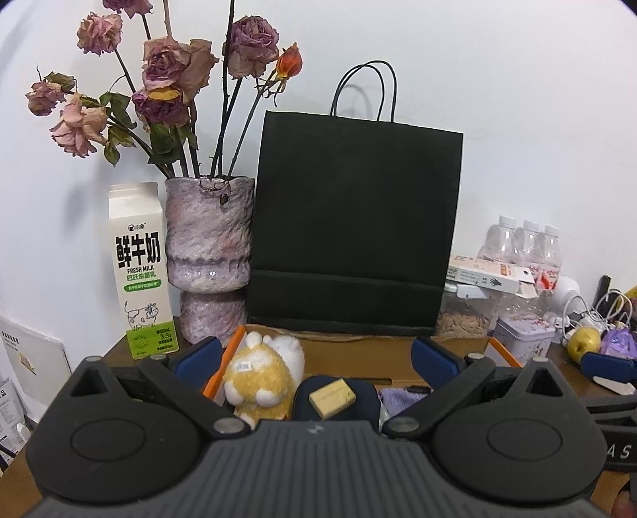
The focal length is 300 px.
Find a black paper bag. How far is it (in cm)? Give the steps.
Location: (354, 227)
Endpoints: (253, 217), (453, 238)
Span in pixels = √((453 - 253)² + (238 - 217)²) = 201 px
Actual span ≈ 24.9 cm
Distance from the camera = focal length · actual span / span in pixels = 300 · 24.9 / 201 = 37.2 cm
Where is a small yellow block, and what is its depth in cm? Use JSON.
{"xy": [332, 392], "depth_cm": 21.8}
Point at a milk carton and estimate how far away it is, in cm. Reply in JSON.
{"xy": [139, 271], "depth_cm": 32.2}
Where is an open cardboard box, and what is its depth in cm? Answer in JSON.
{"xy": [358, 352], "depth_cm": 34.4}
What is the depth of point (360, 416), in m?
0.21
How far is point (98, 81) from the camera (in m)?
0.38
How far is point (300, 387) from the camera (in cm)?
23.5
